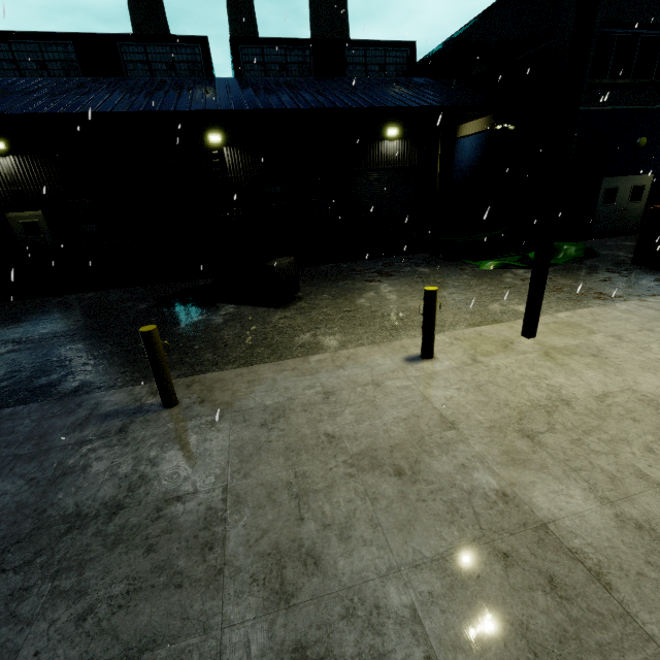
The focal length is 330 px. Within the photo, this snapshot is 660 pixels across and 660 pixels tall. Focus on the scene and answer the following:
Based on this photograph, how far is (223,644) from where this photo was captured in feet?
7.04

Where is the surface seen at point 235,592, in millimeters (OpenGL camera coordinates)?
(-693, -1926, -2422)

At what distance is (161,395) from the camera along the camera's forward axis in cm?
457

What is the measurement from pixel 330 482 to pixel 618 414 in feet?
11.6

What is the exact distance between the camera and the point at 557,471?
3223 millimetres

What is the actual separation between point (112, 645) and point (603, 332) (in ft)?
25.2

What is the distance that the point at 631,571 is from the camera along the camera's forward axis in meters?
2.38

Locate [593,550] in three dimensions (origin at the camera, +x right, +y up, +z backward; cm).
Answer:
(202, -169, -253)

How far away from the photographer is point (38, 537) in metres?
2.93

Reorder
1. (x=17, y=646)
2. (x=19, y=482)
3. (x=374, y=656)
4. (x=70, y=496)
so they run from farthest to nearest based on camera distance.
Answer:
(x=19, y=482) → (x=70, y=496) → (x=17, y=646) → (x=374, y=656)

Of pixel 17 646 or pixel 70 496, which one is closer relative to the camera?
pixel 17 646

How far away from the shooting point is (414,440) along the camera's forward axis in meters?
3.74

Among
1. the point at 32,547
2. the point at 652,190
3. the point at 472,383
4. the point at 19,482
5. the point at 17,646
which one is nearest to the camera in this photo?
the point at 17,646

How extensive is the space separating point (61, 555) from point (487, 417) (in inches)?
175

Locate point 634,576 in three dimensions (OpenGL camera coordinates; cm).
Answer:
(217, -176, -235)

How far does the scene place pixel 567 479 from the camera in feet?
10.3

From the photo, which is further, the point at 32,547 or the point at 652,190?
the point at 652,190

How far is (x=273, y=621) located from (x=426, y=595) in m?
1.07

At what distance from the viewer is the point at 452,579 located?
2.41m

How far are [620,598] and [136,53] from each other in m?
24.9

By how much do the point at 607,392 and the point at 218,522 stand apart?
493 centimetres

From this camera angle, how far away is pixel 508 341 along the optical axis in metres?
5.86

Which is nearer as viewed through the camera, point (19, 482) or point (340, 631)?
point (340, 631)
